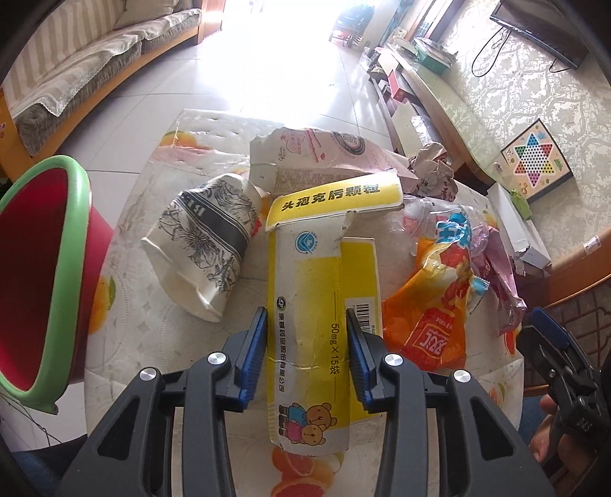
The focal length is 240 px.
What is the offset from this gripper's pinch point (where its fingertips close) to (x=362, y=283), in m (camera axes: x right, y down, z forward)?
(0.034, -0.019, 0.004)

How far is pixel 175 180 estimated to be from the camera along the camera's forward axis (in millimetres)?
187

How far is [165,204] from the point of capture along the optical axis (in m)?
0.176

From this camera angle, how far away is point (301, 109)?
1032mm

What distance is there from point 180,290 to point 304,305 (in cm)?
9.0

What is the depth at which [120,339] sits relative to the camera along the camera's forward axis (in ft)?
0.407

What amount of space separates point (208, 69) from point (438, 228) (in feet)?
5.326

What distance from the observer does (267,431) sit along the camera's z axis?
0.130 metres

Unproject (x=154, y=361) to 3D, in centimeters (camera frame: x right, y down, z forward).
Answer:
(-10.7, 7.3, 12.8)

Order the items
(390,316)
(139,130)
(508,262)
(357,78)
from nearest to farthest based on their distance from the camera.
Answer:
(390,316)
(508,262)
(139,130)
(357,78)

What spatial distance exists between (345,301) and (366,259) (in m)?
0.029

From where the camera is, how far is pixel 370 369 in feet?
0.243

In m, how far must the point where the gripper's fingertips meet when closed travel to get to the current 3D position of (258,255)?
0.074

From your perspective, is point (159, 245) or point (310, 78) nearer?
point (159, 245)

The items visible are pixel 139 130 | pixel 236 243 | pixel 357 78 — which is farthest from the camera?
pixel 357 78

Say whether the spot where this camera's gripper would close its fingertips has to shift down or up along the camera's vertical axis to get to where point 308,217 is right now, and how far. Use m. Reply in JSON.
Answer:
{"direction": "up", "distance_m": 0.054}

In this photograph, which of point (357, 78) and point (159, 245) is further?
point (357, 78)

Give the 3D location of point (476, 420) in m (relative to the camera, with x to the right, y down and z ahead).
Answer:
(0.055, 0.052, 0.046)

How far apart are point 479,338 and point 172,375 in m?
0.298

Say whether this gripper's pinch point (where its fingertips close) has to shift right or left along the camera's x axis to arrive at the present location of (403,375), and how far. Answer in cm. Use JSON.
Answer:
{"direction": "right", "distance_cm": 3.3}

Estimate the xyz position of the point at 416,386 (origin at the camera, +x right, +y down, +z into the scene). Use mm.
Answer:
(36, 42, 63)

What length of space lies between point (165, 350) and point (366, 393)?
138 mm

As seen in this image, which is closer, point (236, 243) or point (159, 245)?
point (159, 245)

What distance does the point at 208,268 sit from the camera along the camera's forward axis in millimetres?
138

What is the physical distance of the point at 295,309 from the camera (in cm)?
10.3

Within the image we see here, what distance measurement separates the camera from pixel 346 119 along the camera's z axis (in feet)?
3.608

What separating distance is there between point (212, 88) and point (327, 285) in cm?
135.7
